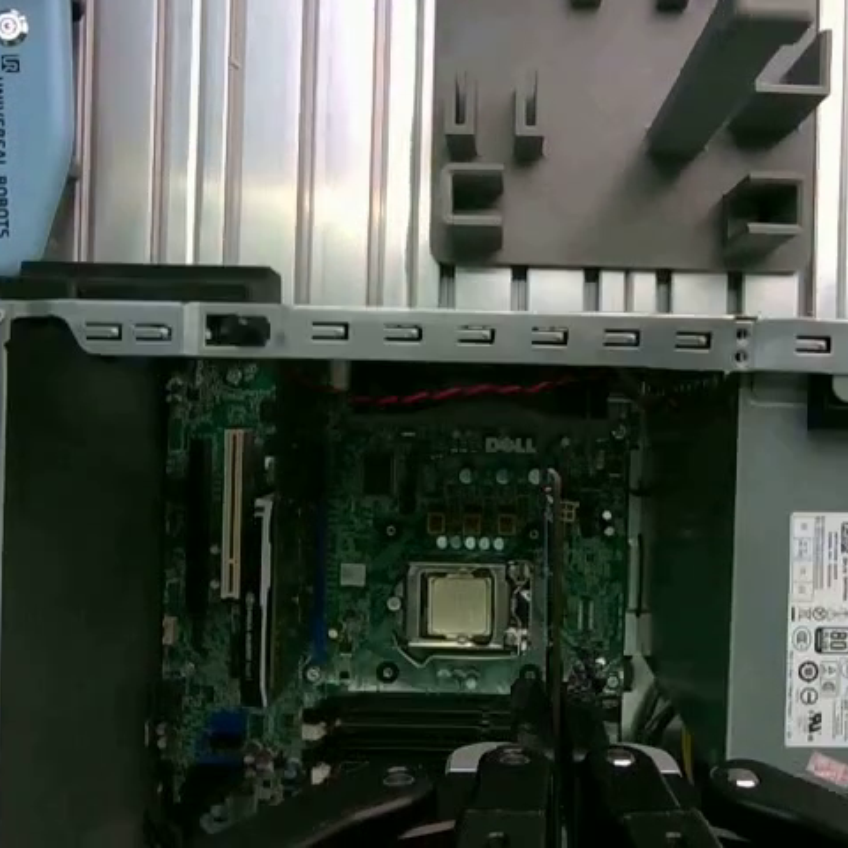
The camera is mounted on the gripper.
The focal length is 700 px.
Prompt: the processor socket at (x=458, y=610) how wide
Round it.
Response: Something like 5 cm.

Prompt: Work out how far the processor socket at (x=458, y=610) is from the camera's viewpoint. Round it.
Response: Around 36 cm.

